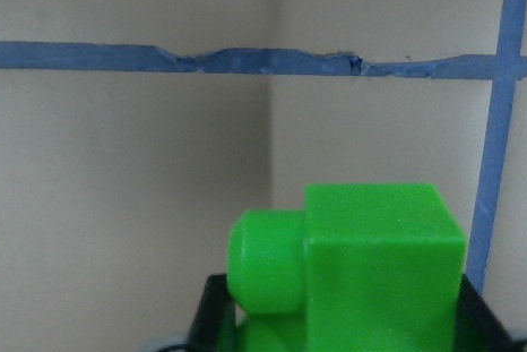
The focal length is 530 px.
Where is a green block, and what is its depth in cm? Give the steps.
Position in the image: (344, 283)
Endpoints: (229, 283), (459, 283)
Size in the image = 459 - 229 = 230 px
Actual size ≈ 5.7 cm
Depth = focal length * actual size / size in the image = 530 * 5.7 / 230 = 13.1 cm
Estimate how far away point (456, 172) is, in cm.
22.5
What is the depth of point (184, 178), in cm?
21.7
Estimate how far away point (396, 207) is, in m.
0.135
